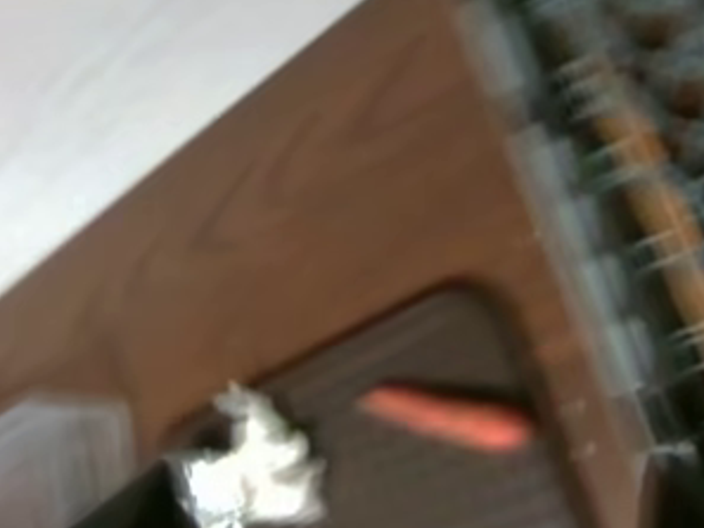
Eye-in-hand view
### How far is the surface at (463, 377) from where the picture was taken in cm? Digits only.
56.5

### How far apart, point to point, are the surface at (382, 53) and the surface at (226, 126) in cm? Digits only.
19.1

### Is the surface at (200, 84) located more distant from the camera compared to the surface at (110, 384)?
No.

